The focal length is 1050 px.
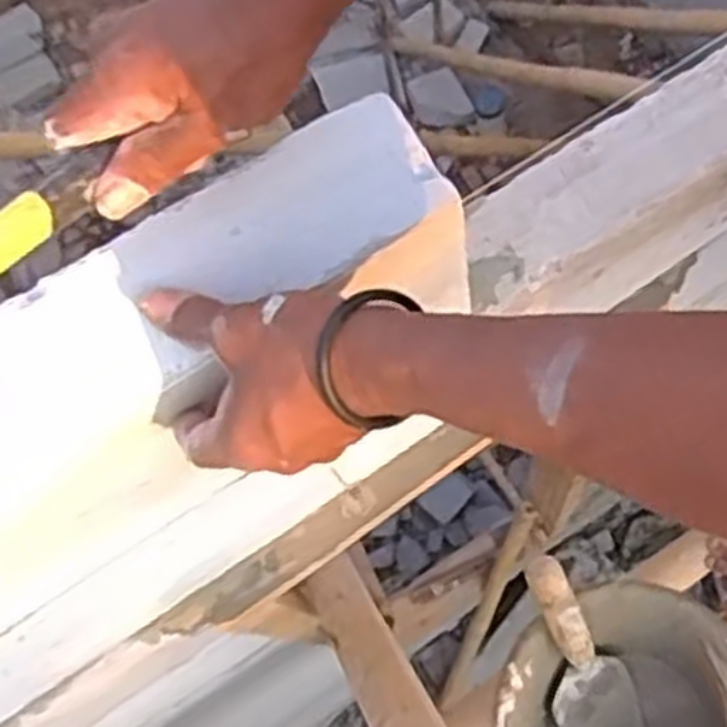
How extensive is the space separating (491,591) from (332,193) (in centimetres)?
227.4

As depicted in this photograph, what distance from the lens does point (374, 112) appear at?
0.539 meters

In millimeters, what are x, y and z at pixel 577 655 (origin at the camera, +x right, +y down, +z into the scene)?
(210, 287, 1011)

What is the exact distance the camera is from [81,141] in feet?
1.538

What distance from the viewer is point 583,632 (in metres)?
0.998

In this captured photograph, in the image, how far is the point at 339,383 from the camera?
435 millimetres

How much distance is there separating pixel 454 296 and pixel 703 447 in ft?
1.055

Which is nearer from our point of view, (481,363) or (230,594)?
(481,363)

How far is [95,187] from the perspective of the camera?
18.34 inches

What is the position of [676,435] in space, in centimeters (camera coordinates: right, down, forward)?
(10.1, 2.3, 32.6)

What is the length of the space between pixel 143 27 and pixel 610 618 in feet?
2.630

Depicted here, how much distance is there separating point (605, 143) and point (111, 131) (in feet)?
1.307

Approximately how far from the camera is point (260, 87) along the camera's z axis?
453 millimetres

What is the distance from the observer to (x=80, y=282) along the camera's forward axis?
52.9cm

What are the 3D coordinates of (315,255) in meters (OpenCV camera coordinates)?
(-0.021, -0.051, 0.512)

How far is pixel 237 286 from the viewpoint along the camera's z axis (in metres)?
0.510

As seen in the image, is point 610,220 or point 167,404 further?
point 610,220

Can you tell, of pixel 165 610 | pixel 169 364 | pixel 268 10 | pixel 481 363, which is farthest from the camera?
pixel 165 610

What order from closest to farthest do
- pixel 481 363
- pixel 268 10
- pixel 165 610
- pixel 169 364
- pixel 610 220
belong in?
pixel 481 363
pixel 268 10
pixel 169 364
pixel 610 220
pixel 165 610

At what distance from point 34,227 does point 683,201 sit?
48.7cm

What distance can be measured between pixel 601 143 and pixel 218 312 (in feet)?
1.266

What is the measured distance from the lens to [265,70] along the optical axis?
451 millimetres
